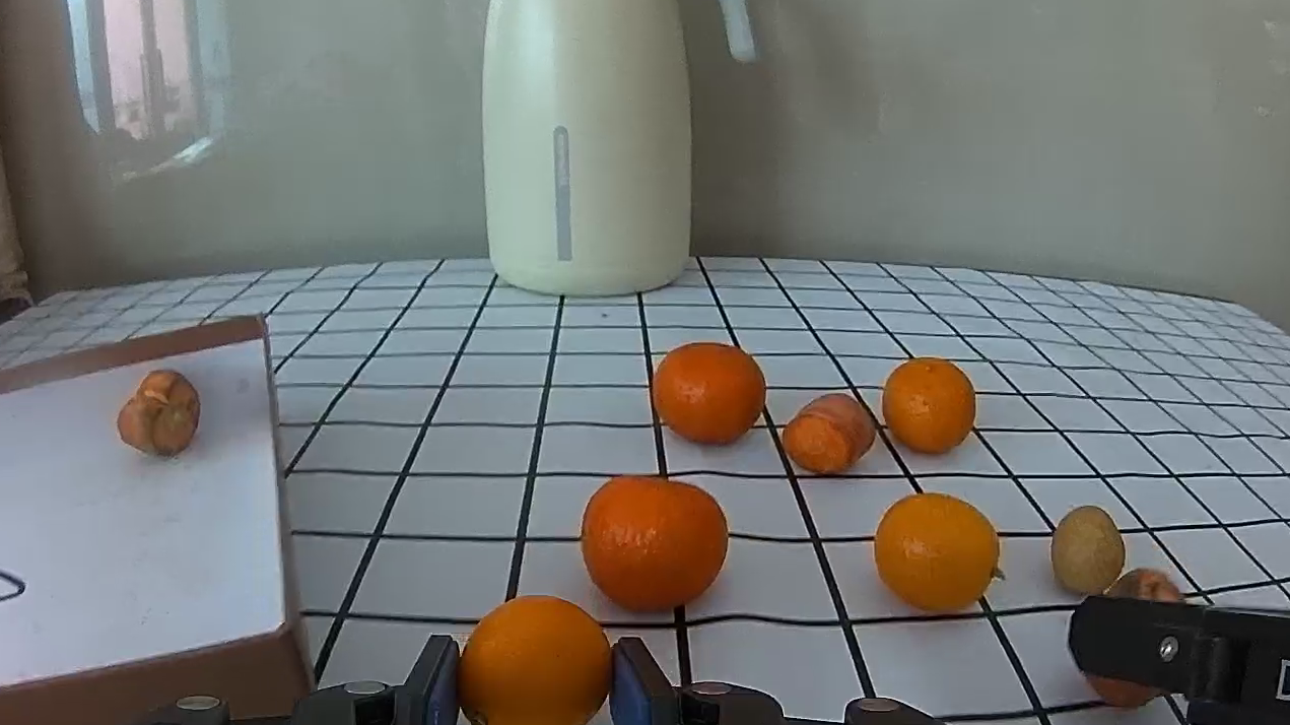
Q: Is the orange at (652, 534) more than 90 mm wide, edge to edge? (Y/N)
A: N
Q: what is distance of the orange at (652, 534) to the camera
Tell me briefly.
A: 187 mm.
